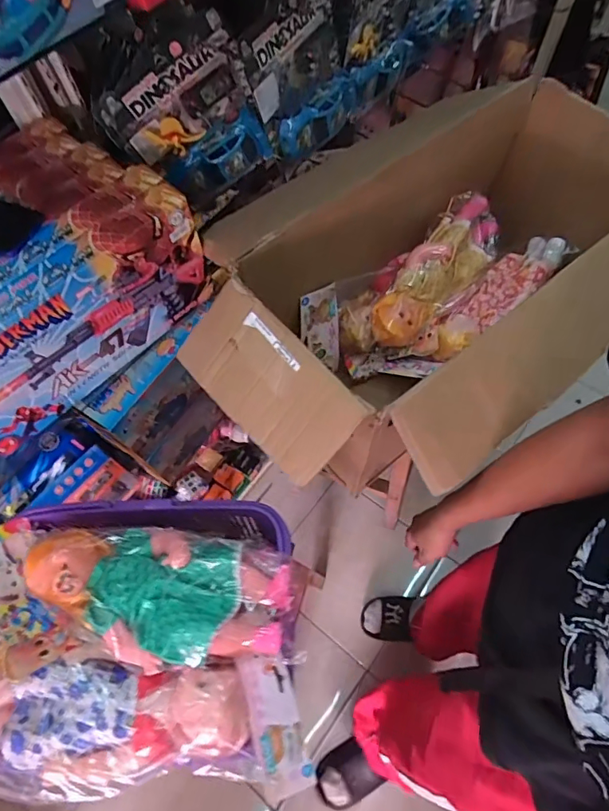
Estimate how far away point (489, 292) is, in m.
0.848
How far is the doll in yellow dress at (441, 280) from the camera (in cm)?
86.7
